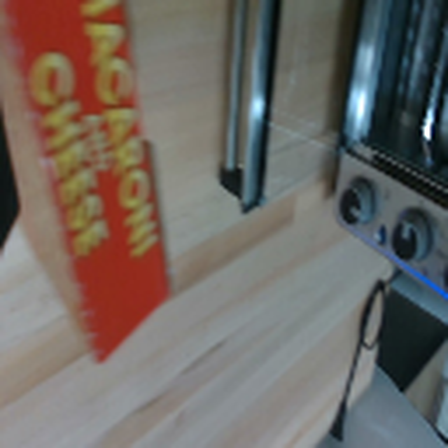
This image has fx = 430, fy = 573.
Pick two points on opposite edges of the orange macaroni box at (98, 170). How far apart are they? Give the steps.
True span ≈ 3.4 cm
Opposite edges: (51, 180), (147, 161)
Apparent span = √((147 − 51)² + (180 − 161)²) = 98 px
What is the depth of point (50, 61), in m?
0.130
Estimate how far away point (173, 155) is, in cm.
36.2
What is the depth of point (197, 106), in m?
0.364
